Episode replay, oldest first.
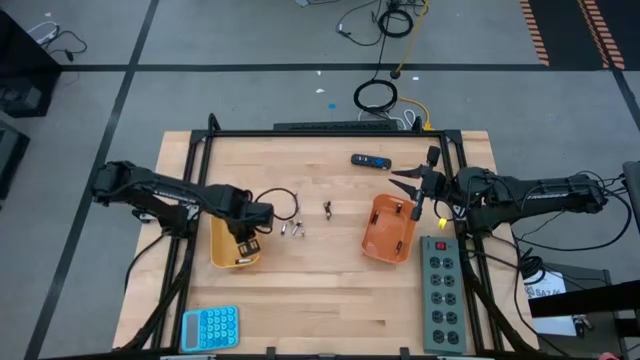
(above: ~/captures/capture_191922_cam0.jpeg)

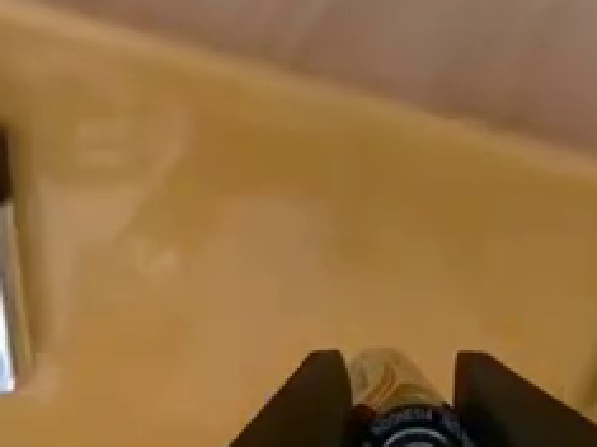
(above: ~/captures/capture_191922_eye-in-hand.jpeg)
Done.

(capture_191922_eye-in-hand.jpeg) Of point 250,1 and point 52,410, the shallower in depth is point 250,1.
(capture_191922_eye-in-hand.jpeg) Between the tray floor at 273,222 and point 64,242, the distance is 4.1 centimeters.
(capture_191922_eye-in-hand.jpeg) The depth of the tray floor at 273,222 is 16.4 centimeters.
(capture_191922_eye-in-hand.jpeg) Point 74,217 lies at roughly 16.2 centimeters from the camera.
